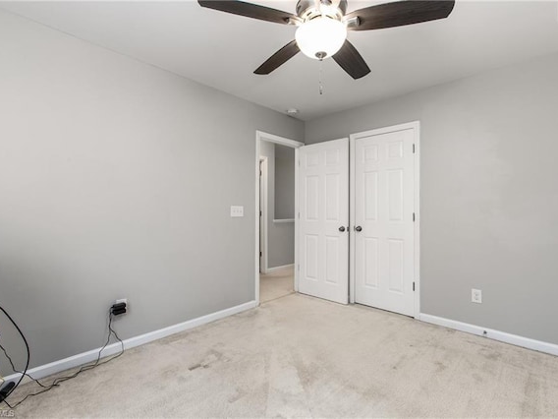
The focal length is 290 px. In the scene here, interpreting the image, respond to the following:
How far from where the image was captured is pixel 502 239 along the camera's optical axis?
2540 mm

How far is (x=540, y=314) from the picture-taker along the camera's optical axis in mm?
2351

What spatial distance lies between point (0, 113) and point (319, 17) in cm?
209

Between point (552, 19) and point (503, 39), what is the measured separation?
28 cm

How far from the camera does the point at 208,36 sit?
7.15 ft

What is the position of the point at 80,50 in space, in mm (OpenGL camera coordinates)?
(-1498, 1196, -2235)

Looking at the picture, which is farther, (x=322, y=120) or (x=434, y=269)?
(x=322, y=120)

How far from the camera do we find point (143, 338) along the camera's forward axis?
2.56 metres

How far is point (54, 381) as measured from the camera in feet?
6.62

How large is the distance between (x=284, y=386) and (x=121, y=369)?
47.6 inches

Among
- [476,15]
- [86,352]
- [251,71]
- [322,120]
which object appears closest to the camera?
[476,15]

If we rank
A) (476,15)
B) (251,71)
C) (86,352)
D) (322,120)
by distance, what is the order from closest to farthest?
(476,15), (86,352), (251,71), (322,120)

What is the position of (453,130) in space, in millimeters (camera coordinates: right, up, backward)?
(1726, 782, -2832)

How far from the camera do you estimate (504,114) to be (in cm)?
254

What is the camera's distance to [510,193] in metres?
2.50

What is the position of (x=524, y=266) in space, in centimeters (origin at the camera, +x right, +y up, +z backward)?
(209, -48, -243)

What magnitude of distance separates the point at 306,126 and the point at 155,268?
2763 mm

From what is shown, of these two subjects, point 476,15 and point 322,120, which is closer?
point 476,15

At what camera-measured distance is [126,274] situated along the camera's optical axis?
2480mm

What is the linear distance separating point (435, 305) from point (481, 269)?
578 mm

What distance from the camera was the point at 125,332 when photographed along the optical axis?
2.47 meters

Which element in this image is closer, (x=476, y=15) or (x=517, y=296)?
(x=476, y=15)

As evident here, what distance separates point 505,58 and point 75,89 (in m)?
3.47
